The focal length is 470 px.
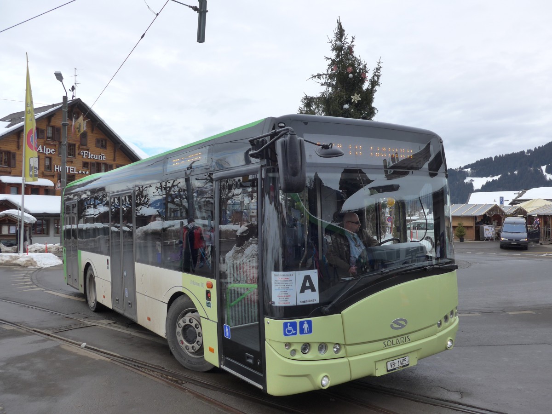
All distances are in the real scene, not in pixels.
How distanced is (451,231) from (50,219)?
38.9m

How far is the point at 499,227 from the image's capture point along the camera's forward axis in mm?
41125

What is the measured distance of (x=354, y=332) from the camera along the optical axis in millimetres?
4305

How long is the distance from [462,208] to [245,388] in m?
40.0

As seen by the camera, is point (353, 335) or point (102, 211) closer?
point (353, 335)

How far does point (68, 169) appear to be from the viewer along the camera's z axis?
1724 inches

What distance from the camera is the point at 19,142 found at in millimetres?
40625

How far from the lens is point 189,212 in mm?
5758

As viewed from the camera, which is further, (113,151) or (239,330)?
(113,151)

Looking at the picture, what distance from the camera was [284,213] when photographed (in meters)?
4.21

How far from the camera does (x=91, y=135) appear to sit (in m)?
45.8

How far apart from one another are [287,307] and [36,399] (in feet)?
10.3

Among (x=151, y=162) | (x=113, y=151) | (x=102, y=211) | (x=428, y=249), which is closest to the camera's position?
(x=428, y=249)

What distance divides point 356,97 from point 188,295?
1048 centimetres

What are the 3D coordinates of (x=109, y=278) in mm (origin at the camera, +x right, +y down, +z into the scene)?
(-3118, 1337, 8695)

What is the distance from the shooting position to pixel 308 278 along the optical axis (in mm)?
4203

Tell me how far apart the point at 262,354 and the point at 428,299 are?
5.97ft

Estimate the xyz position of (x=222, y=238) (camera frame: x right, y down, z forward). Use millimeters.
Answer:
(-576, 339, 4996)

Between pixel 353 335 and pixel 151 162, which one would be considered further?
pixel 151 162

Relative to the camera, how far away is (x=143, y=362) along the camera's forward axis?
630 cm

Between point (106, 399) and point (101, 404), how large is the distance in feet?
0.37

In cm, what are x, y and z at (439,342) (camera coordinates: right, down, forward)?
(176, 145, 499)

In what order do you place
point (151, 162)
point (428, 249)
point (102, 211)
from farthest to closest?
point (102, 211), point (151, 162), point (428, 249)
